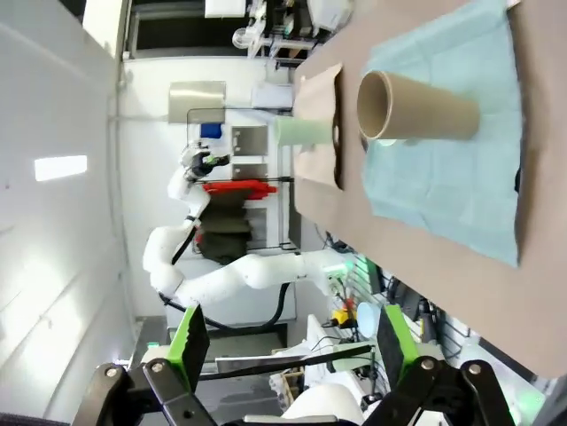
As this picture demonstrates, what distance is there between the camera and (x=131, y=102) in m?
3.851

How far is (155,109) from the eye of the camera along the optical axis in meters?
3.972

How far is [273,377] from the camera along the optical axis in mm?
3311

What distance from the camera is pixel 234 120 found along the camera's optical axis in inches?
169.83

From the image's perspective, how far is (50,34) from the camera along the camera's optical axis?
5.312 feet

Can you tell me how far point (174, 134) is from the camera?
413.0cm

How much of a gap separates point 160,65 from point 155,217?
2161 millimetres

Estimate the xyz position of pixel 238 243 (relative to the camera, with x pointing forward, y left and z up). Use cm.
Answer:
(437.5, 67.0, -31.1)

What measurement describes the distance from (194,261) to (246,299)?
0.955 metres

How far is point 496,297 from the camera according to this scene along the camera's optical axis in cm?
36.4

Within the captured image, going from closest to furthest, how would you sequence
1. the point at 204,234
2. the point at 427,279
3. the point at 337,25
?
the point at 427,279 < the point at 337,25 < the point at 204,234

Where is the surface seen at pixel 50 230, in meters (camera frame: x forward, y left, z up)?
(2.093, 1.902, -0.075)

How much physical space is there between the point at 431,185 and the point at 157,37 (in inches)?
180.52

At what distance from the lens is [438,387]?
0.085m

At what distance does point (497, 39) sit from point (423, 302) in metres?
0.582

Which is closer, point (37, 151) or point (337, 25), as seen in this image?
point (37, 151)

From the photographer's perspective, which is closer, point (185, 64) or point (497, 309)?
point (497, 309)

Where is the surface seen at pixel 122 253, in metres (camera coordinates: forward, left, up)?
(4.099, 2.315, -0.455)

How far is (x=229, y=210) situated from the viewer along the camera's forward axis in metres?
4.469

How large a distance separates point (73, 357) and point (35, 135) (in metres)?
1.902

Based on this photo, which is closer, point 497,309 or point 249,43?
point 497,309

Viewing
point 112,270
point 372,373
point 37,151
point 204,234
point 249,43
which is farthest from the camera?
point 204,234

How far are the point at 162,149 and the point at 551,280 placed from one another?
176.61 inches
